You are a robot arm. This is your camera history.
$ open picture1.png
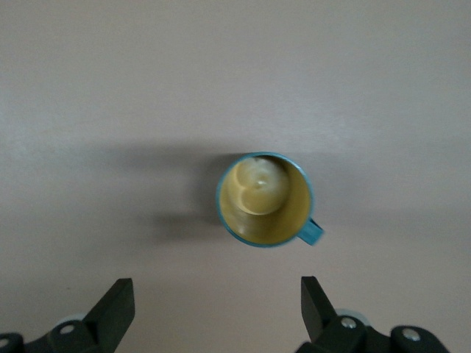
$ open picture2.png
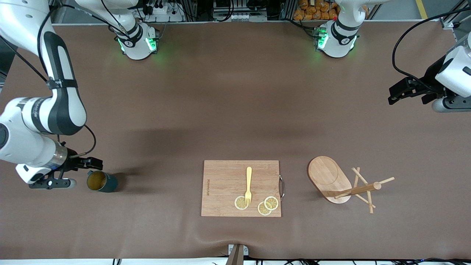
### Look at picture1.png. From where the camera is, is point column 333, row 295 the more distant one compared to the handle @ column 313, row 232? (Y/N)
Y.

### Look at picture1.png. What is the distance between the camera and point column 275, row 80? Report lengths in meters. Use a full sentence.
The camera sees point column 275, row 80 at a depth of 0.319 m.

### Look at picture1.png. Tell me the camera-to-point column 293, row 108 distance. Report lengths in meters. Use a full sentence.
The depth of point column 293, row 108 is 0.322 m.

